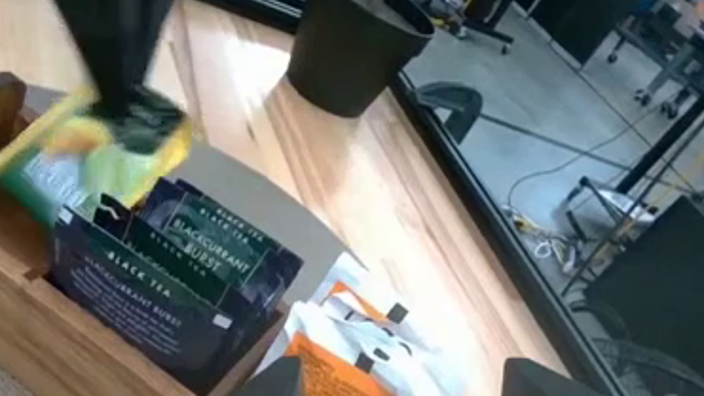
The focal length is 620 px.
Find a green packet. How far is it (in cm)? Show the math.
Pixel: (86, 154)
Opposite edges: (29, 208), (164, 98)
Size in pixels = √((164 - 29)² + (208 - 98)²) = 174 px
Actual size ≈ 7.4 cm
Depth = focal length × actual size / size in pixels = 620 × 7.4 / 174 = 26.4 cm
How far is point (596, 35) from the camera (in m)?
4.799
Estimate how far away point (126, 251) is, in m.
0.200
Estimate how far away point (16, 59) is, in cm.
37.9
